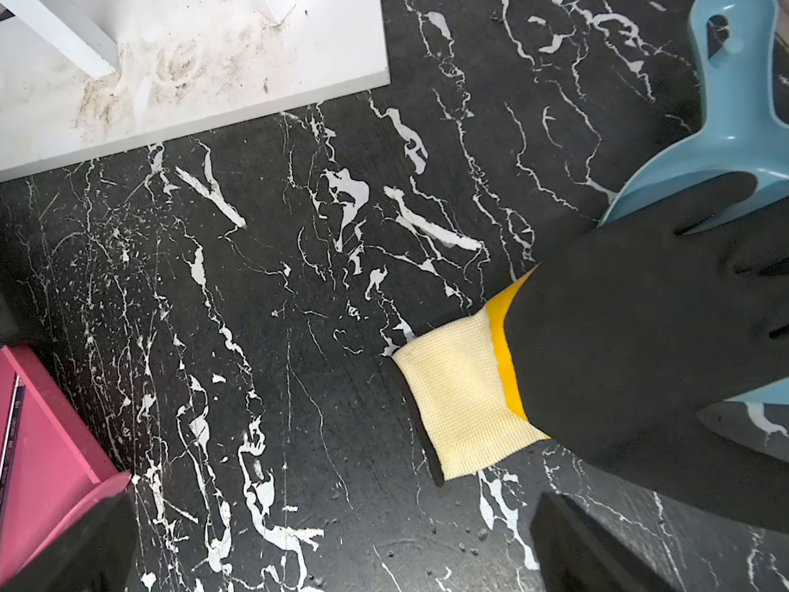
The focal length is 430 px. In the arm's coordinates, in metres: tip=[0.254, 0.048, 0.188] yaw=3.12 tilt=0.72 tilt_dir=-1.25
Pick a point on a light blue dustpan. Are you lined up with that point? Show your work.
Light blue dustpan: pixel (746, 152)
Going straight down, the gripper lands at: (416, 428)
Offset right in the image ≈ 0.178 m
Offset up in the image ≈ 0.138 m
Image right, in the arm's axes = (cos(yaw), sin(yaw)) = (cos(3.12), sin(3.12)) = (-1.000, 0.022)
Image up, in the arm's axes = (-sin(yaw), cos(yaw)) = (-0.022, -1.000)
Move = offset right * image right + offset up * image up = 0.178 * (-1.000, 0.022) + 0.138 * (-0.022, -1.000) = (-0.181, -0.134) m
New position = tip + move = (0.254, 0.048) + (-0.181, -0.134) = (0.073, -0.086) m
Length of the move = sqrt((-0.181)^2 + (-0.134)^2) = 0.225 m
Lined up (within 0.02 m)? 0.225 >= 0.02, so no
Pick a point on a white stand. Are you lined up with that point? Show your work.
White stand: pixel (173, 52)
Going straight down, the gripper lands at: (416, 428)
Offset right in the image ≈ -0.187 m
Offset up in the image ≈ 0.266 m
Image right, in the arm's axes = (cos(yaw), sin(yaw)) = (cos(3.12), sin(3.12)) = (-1.000, 0.022)
Image up, in the arm's axes = (-sin(yaw), cos(yaw)) = (-0.022, -1.000)
Move = offset right * image right + offset up * image up = -0.187 * (-1.000, 0.022) + 0.266 * (-0.022, -1.000) = (0.181, -0.270) m
New position = tip + move = (0.254, 0.048) + (0.181, -0.270) = (0.435, -0.222) m
Length of the move = sqrt(0.181^2 + (-0.270)^2) = 0.325 m
Lined up (within 0.02 m)? 0.325 >= 0.02, so no
